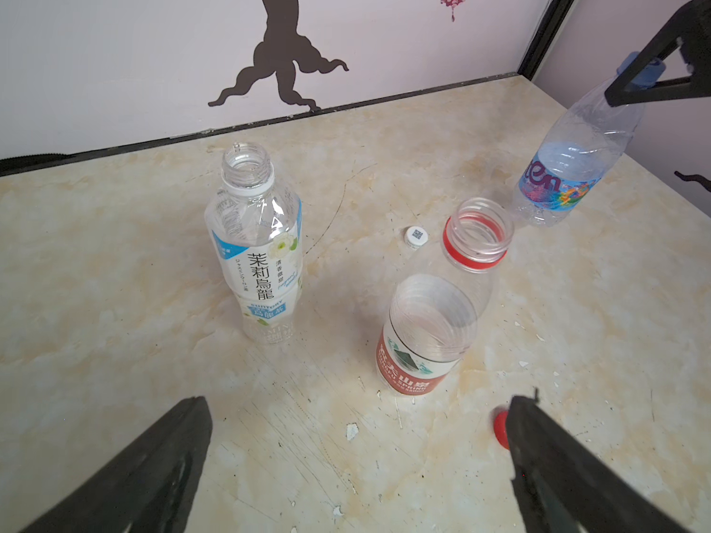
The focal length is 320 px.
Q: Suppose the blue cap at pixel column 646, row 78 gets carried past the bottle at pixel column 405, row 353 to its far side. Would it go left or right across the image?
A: left
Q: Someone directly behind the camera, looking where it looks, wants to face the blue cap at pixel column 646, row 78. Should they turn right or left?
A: right
